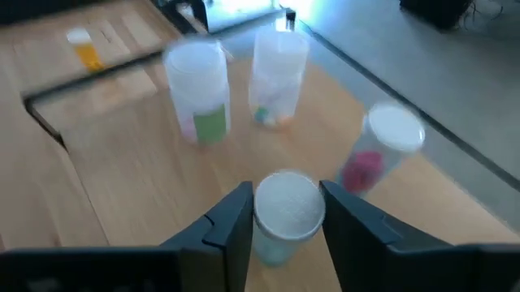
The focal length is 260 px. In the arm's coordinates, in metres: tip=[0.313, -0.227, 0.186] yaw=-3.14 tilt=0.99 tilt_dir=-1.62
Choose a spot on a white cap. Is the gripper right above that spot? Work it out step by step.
White cap: pixel (396, 126)
Where the gripper would land: (290, 190)
Offset right in the picture: about 0.049 m
Offset up in the picture: about 0.029 m
Picture right, in the arm's axes = (cos(yaw), sin(yaw)) = (cos(-3.14), sin(-3.14)) = (-1.000, -0.002)
Picture up, in the arm's axes = (-sin(yaw), cos(yaw)) = (0.002, -1.000)
Move = offset right * picture right + offset up * picture up = 0.049 * (-1.000, -0.002) + 0.029 * (0.002, -1.000) = (-0.049, -0.029) m
Target = tip + move = (0.313, -0.227) + (-0.049, -0.029) = (0.264, -0.256) m
Length of the move = sqrt((-0.049)^2 + (-0.029)^2) = 0.057 m
Lined up (within 0.02 m)? 0.057 >= 0.02, so no
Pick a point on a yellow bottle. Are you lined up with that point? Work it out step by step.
Yellow bottle: pixel (78, 36)
Where the gripper would land: (290, 190)
Offset right in the picture: about -0.263 m
Offset up in the picture: about 0.283 m
Picture right, in the arm's axes = (cos(yaw), sin(yaw)) = (cos(-3.14), sin(-3.14)) = (-1.000, -0.002)
Picture up, in the arm's axes = (-sin(yaw), cos(yaw)) = (0.002, -1.000)
Move = offset right * picture right + offset up * picture up = -0.263 * (-1.000, -0.002) + 0.283 * (0.002, -1.000) = (0.264, -0.282) m
Target = tip + move = (0.313, -0.227) + (0.264, -0.282) = (0.577, -0.509) m
Length of the move = sqrt(0.264^2 + (-0.282)^2) = 0.386 m
Lined up (within 0.02 m)? 0.386 >= 0.02, so no
